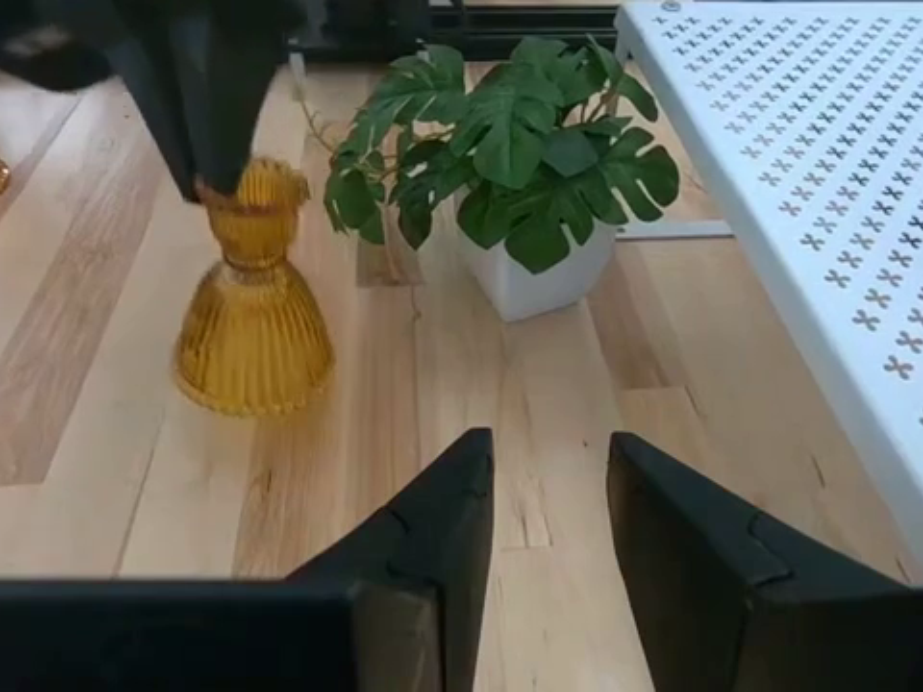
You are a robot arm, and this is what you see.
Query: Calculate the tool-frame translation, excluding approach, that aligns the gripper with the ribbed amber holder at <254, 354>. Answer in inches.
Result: Left: 4.6 in, down: 1.7 in
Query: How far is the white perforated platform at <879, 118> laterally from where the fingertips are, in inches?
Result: Right: 5.3 in
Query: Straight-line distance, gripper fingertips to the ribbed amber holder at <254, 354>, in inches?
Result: Approx. 8.0 in
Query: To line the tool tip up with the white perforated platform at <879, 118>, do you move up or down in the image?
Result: Up
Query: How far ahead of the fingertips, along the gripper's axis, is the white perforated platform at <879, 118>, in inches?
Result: Approx. 6.2 in
